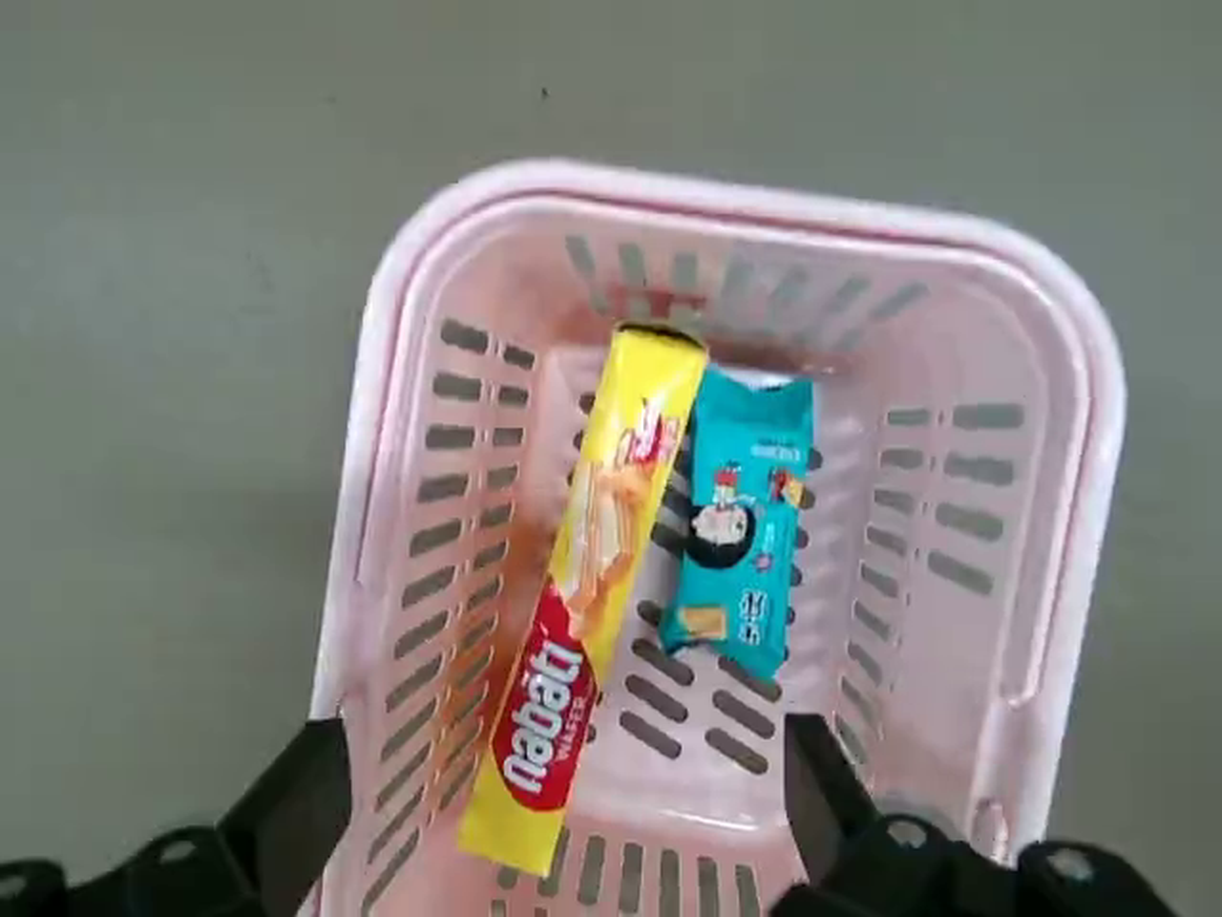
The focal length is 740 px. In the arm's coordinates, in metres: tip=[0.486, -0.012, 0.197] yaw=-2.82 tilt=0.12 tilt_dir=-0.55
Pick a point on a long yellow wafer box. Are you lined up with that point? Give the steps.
Long yellow wafer box: pixel (655, 367)
Where the gripper would land: (612, 613)
Error right in the image: about 0.016 m
Error up in the image: about 0.084 m
Image right, in the arm's axes = (cos(yaw), sin(yaw)) = (cos(-2.82), sin(-2.82)) = (-0.949, -0.316)
Image up, in the arm's axes = (-sin(yaw), cos(yaw)) = (0.316, -0.949)
Move = error right * image right + error up * image up = 0.016 * (-0.949, -0.316) + 0.084 * (0.316, -0.949) = (0.011, -0.085) m
Target = tip + move = (0.486, -0.012) + (0.011, -0.085) = (0.497, -0.097) m
Distance to move = sqrt(0.011^2 + (-0.085)^2) = 0.086 m
Lined up (within 0.02 m)? 0.086 >= 0.02, so no
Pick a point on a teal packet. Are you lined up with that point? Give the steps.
Teal packet: pixel (753, 434)
Where the gripper would land: (612, 613)
Error right in the image: about 0.054 m
Error up in the image: about 0.062 m
Image right, in the arm's axes = (cos(yaw), sin(yaw)) = (cos(-2.82), sin(-2.82)) = (-0.949, -0.316)
Image up, in the arm's axes = (-sin(yaw), cos(yaw)) = (0.316, -0.949)
Move = error right * image right + error up * image up = 0.054 * (-0.949, -0.316) + 0.062 * (0.316, -0.949) = (-0.032, -0.076) m
Target = tip + move = (0.486, -0.012) + (-0.032, -0.076) = (0.454, -0.088) m
Distance to move = sqrt((-0.032)^2 + (-0.076)^2) = 0.082 m
Lined up (within 0.02 m)? 0.082 >= 0.02, so no
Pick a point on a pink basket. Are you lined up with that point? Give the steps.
Pink basket: pixel (961, 348)
Where the gripper would land: (612, 613)
Error right in the image: about 0.113 m
Error up in the image: about 0.088 m
Image right, in the arm's axes = (cos(yaw), sin(yaw)) = (cos(-2.82), sin(-2.82)) = (-0.949, -0.316)
Image up, in the arm's axes = (-sin(yaw), cos(yaw)) = (0.316, -0.949)
Move = error right * image right + error up * image up = 0.113 * (-0.949, -0.316) + 0.088 * (0.316, -0.949) = (-0.079, -0.119) m
Target = tip + move = (0.486, -0.012) + (-0.079, -0.119) = (0.407, -0.131) m
Distance to move = sqrt((-0.079)^2 + (-0.119)^2) = 0.143 m
Lined up (within 0.02 m)? 0.143 >= 0.02, so no
